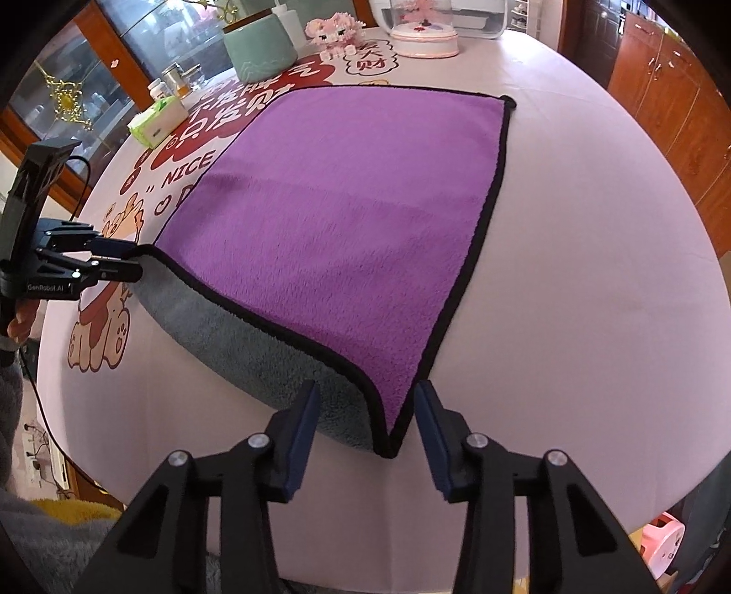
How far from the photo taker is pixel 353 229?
18.3 cm

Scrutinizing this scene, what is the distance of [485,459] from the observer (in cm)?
6.7

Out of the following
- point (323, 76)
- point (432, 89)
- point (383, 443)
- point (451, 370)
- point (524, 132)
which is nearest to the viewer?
point (383, 443)

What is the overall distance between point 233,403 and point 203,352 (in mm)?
40

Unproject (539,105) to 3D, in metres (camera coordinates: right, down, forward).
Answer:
(0.201, -0.243, 0.208)

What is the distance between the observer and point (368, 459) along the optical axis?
139mm

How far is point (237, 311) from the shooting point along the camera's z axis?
0.563 ft

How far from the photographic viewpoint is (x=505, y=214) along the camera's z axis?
0.170 m

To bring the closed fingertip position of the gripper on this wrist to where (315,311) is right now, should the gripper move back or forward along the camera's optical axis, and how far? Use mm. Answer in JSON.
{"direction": "forward", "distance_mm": 39}

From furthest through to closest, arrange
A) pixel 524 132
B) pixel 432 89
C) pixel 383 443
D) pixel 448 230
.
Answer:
pixel 432 89 → pixel 524 132 → pixel 448 230 → pixel 383 443

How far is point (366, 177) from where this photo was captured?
7.75 inches

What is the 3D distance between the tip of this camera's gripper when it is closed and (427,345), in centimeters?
4.3

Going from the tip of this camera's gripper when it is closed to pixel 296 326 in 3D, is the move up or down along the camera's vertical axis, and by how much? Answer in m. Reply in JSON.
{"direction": "up", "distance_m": 0.029}

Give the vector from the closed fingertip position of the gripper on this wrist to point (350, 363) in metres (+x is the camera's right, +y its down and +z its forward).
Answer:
(-0.009, -0.013, 0.002)

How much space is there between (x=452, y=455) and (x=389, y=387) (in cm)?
7.4

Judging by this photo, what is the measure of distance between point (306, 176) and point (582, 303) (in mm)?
229

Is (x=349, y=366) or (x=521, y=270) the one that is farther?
(x=521, y=270)

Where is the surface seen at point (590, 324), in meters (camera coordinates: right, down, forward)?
(0.143, 0.006, 0.137)

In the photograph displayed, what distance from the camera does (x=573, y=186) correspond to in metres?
0.169

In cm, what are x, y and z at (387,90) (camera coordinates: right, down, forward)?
(2.3, -25.2, 24.0)

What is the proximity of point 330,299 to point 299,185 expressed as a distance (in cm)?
10.9

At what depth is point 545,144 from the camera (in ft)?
0.612

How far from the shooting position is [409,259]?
0.168m

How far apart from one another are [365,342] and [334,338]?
0.018 meters

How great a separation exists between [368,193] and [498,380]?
153 mm

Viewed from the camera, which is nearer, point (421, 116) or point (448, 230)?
point (448, 230)
